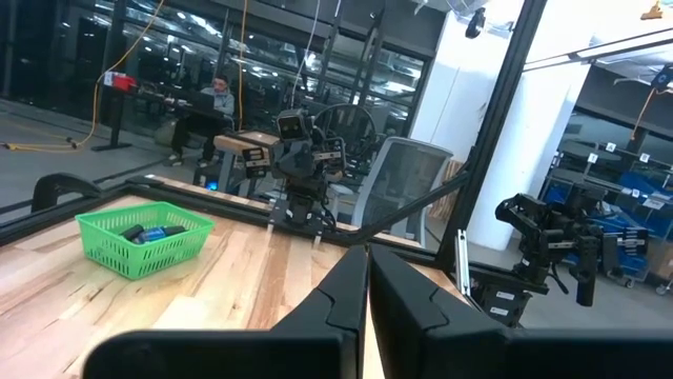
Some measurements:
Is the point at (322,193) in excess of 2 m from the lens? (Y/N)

N.

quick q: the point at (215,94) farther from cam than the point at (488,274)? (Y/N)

Y.

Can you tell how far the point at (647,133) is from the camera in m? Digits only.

3.93

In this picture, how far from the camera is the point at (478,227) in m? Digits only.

3.79

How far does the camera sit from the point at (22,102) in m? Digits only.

3.81

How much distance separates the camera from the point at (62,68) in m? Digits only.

3.76

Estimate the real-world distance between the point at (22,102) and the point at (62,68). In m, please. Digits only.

0.61

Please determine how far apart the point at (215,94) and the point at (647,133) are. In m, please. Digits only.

4.92

